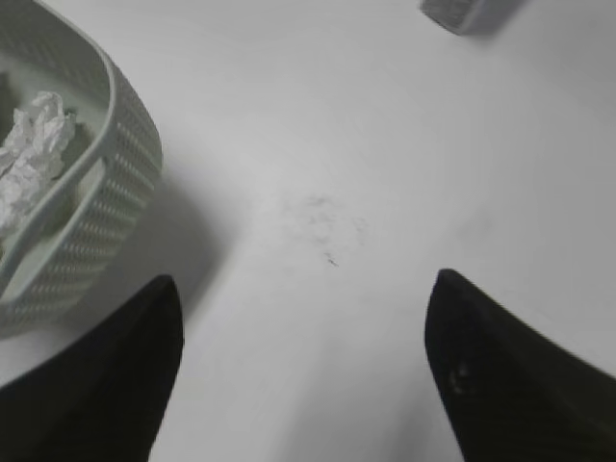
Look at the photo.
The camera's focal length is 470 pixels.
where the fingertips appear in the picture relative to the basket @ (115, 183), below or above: below
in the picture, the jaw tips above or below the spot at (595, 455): above
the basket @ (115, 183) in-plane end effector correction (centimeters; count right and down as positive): -7.6, -0.4
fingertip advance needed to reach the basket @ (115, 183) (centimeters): 8.5
